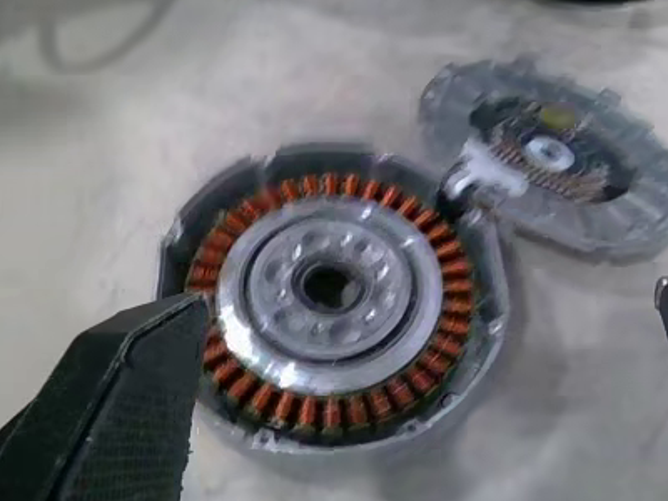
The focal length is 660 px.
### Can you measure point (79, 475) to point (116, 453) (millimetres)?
7 mm

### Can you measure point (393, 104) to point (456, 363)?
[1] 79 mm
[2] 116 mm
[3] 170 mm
2

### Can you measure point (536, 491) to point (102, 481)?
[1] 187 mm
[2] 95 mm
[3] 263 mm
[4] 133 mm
4

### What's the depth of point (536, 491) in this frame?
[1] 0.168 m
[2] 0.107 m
1

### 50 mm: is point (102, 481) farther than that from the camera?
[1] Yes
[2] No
1

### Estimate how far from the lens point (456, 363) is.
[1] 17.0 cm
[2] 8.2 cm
1

